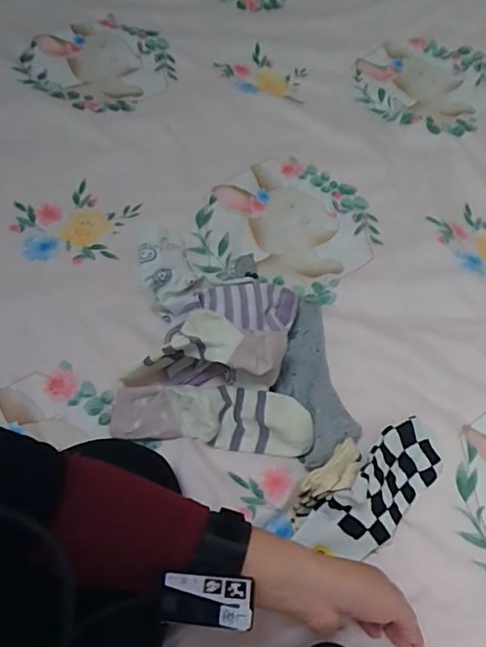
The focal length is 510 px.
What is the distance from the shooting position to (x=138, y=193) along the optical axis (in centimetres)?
72.6

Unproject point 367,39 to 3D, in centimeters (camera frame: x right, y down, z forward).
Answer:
(23.7, -54.1, 97.5)

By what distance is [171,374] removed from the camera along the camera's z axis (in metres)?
0.604

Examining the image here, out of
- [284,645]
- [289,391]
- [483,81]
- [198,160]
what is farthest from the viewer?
[483,81]

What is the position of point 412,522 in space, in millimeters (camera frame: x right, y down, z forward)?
(180, 211, 544)

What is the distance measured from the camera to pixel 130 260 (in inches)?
26.61

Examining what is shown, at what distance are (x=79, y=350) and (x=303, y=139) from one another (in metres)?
0.488

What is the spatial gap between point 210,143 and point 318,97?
241 mm

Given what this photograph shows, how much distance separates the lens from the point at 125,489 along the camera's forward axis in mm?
414

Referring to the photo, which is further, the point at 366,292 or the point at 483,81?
the point at 483,81

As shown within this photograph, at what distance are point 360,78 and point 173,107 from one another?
0.355m

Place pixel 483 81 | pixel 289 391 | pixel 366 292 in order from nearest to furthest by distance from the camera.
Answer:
pixel 289 391 → pixel 366 292 → pixel 483 81

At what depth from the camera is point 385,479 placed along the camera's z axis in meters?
0.527

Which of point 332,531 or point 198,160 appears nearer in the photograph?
point 332,531

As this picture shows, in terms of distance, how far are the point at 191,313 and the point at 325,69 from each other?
0.615m

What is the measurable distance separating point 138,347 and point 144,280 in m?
0.082

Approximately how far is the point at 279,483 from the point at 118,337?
0.262 metres

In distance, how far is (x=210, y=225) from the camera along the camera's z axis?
708mm

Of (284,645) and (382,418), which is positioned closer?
(284,645)

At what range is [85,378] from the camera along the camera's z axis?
59.8 cm

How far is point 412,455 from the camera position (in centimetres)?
56.6

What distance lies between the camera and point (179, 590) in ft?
1.191

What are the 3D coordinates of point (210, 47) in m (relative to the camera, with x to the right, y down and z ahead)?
(-0.060, -0.515, 0.952)
